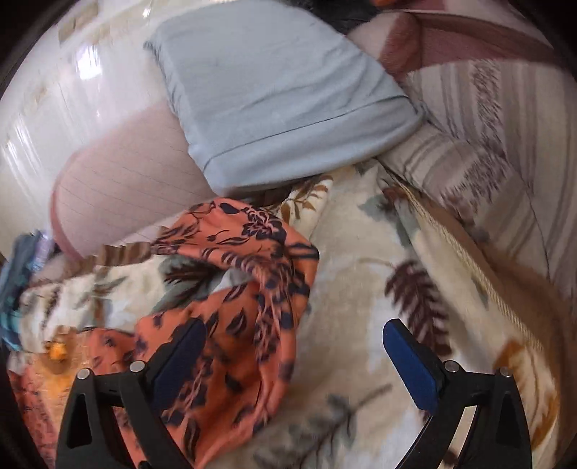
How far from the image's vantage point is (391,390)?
0.470 ft

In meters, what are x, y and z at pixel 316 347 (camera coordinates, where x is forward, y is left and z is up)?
(0.182, -0.021, -0.082)

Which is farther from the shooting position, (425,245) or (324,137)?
(324,137)

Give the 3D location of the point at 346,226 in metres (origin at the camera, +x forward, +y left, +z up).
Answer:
(0.262, -0.065, 0.034)

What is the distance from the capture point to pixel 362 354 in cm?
16.9

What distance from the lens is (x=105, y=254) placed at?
278 millimetres

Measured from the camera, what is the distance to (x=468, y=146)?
0.231 meters

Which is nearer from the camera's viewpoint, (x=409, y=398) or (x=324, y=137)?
(x=409, y=398)

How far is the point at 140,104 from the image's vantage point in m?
0.323

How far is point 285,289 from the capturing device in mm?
153

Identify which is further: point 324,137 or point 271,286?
point 324,137

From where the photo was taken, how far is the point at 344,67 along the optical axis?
0.242 meters

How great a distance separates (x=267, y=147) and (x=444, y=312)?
259 millimetres

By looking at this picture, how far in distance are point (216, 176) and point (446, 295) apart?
0.285 metres

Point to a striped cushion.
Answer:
(487,144)

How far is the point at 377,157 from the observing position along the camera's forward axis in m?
0.310

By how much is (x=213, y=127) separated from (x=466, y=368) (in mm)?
370

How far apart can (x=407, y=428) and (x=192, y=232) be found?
30.0cm

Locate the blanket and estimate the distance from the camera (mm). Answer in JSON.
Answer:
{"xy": [361, 289], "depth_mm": 209}
